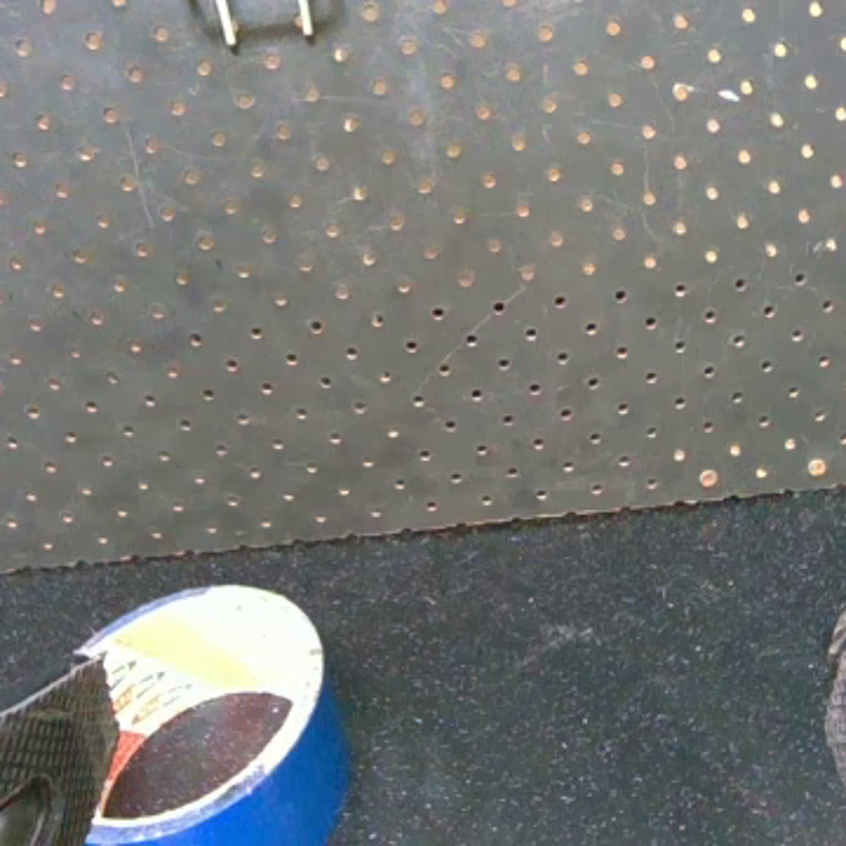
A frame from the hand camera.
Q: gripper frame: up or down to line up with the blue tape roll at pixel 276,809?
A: Down
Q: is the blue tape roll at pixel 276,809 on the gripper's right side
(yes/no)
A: No
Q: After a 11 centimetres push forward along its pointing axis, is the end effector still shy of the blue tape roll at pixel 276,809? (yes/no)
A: No
